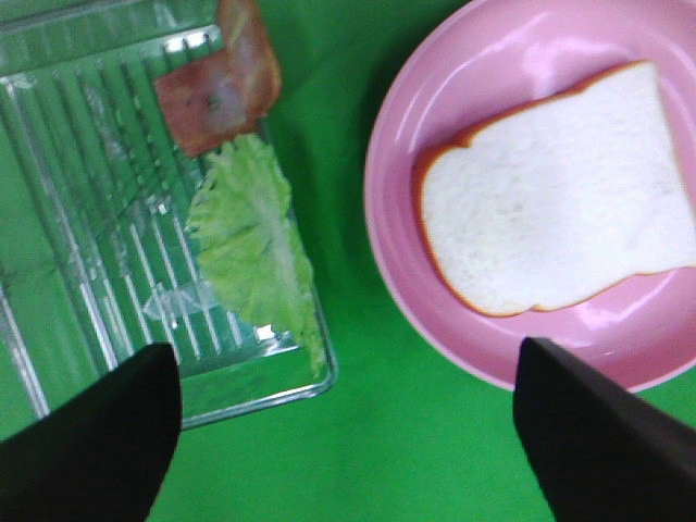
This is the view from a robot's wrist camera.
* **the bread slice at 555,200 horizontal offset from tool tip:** right 10.3 cm
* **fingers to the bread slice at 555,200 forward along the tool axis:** 14.6 cm
